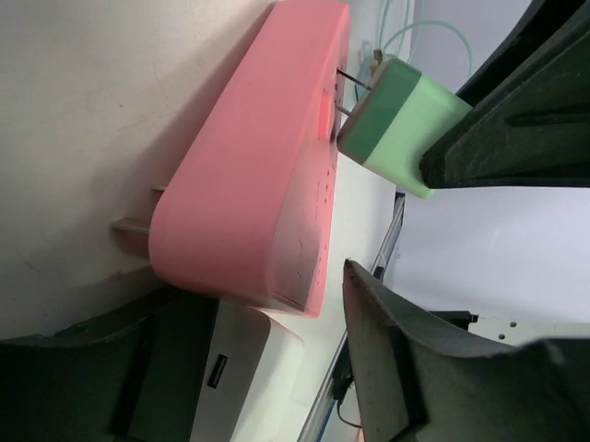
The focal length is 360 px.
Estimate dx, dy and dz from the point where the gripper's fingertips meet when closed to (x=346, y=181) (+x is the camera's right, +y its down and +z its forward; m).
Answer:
(0.051, -0.053, 0.160)

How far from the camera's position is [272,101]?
0.358 ft

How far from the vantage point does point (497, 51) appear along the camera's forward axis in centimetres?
15.5

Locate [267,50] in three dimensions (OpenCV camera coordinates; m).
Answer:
(-0.009, -0.060, 0.125)

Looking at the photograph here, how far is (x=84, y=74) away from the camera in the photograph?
86 mm

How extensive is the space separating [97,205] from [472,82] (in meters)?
0.15

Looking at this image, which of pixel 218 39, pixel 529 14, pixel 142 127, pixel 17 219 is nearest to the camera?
pixel 17 219

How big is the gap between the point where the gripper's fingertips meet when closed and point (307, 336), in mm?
160

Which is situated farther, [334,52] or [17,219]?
[334,52]

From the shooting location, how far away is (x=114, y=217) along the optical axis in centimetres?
10.2

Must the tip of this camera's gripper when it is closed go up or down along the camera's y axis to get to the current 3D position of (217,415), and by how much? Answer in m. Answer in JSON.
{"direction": "down", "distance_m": 0.051}

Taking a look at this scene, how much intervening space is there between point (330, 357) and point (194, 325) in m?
0.30

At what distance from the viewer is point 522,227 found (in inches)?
24.40

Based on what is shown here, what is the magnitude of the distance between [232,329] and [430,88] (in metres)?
0.12

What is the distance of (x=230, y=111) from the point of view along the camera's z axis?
10.8 centimetres

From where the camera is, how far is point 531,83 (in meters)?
0.12

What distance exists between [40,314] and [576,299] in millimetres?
812

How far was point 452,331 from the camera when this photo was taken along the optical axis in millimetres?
77

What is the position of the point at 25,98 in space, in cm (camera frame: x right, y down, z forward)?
(-5.7, -2.7, 7.6)

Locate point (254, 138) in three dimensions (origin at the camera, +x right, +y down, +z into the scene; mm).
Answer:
(-11, -24, 101)

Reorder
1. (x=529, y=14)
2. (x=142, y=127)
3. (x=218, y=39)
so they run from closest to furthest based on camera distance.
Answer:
1. (x=142, y=127)
2. (x=218, y=39)
3. (x=529, y=14)

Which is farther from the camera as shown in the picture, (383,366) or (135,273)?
(135,273)

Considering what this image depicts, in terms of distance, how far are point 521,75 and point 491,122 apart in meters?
0.02

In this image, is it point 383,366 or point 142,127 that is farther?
point 142,127

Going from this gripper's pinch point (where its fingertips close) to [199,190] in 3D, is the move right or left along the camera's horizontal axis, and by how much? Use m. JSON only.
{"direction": "left", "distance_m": 0.018}

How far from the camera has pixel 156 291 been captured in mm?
104

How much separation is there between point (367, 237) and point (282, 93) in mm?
344
